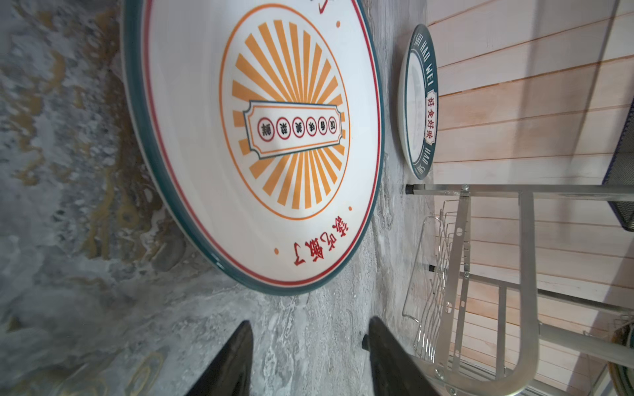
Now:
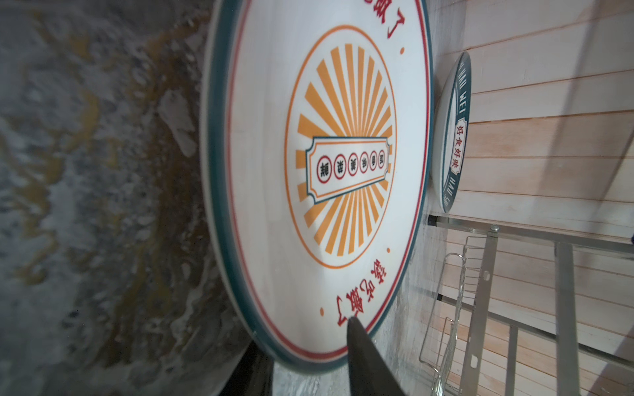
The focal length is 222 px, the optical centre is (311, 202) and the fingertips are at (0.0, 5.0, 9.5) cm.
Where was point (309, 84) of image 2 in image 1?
[239, 55]
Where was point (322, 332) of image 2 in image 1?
[277, 266]
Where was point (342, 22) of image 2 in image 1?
[268, 2]
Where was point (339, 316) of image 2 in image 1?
[296, 258]
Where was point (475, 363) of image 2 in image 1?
[450, 309]
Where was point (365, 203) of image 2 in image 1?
[319, 164]
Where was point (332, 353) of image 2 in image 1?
[292, 281]
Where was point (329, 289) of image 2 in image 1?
[285, 235]
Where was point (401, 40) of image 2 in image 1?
[334, 14]
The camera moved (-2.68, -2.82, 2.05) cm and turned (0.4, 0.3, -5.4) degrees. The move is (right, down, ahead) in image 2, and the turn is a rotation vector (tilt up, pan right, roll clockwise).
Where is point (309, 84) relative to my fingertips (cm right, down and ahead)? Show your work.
Match in image 1: (239, 55)
Lens distortion: small
With the camera's turn undone = (239, 55) rotated by (-0.4, -0.3, 5.4) degrees = (252, 51)
Parallax in x = 252 − 309 = -57 px
Pixels from centre = 252 − 311 = -59 px
Depth = (focal length × move right − pixels from centre × move ahead) / parallax = (222 × (-2.68) − (-59) × 2.05) / (-57) = (-594.96 − (-120.95)) / (-57) = -474.01 / (-57) = 8.3 cm
Right of the camera ≈ -0.1 cm
Down from the camera ≈ -4.1 cm
Offset = (right, down, depth) − fingertips = (-0.1, -4.1, 8.3) − (0.0, 5.0, 9.5) = (-0.1, -9.1, -1.2) cm
Would closing now pinch that exact spot? no
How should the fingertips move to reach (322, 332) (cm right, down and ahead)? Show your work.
Match in image 1: (277, 266)
Lens distortion: small
With the camera's turn undone = (277, 266) rotated by (-0.4, -0.3, 5.4) degrees = (270, 264)
Parallax in y = 264 − 332 = -68 px
Pixels from centre = 264 − 202 = 62 px
Depth = (focal length × move down − pixels from centre × move ahead) / parallax = (222 × (-2.82) − 62 × 2.05) / (-68) = (-626.04 − 127.1) / (-68) = -753.14 / (-68) = 11.1 cm
Right of the camera ≈ 0.5 cm
Down from the camera ≈ 6.1 cm
Offset = (right, down, depth) − fingertips = (0.5, 6.1, 11.1) − (0.0, 5.0, 9.5) = (0.5, 1.1, 1.6) cm
Would closing now pinch that exact spot? maybe
